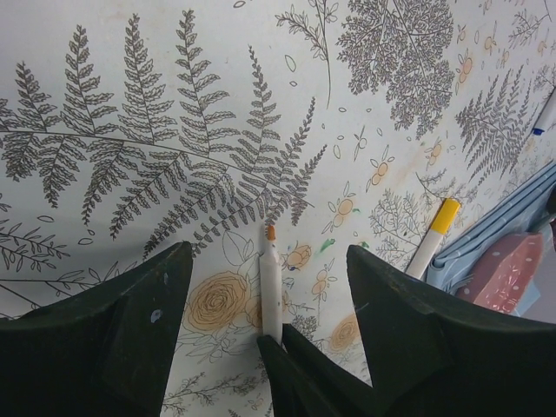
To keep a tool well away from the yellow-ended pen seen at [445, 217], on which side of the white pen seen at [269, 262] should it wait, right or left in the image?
Left.
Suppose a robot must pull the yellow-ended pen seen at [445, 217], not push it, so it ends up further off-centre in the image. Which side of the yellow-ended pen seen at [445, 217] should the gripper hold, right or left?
Right.
